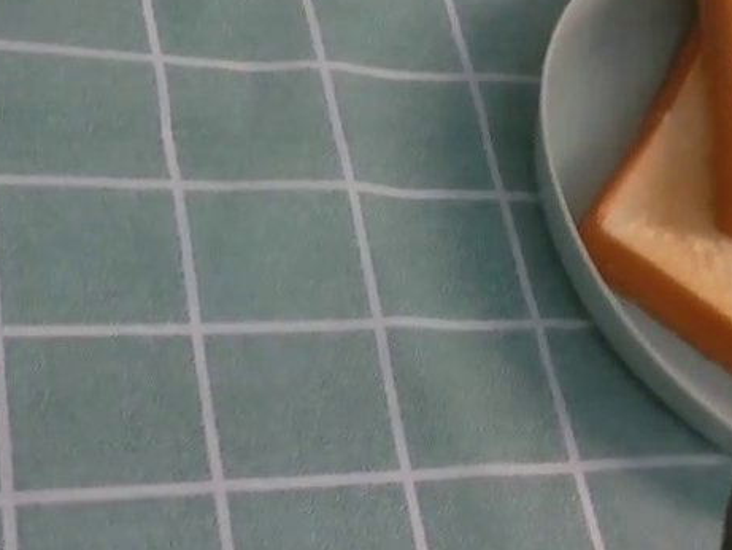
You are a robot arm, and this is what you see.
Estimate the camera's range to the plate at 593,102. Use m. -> 0.428
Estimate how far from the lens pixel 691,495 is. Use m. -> 0.390
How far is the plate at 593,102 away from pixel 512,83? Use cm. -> 2.4
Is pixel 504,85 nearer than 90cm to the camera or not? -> Yep
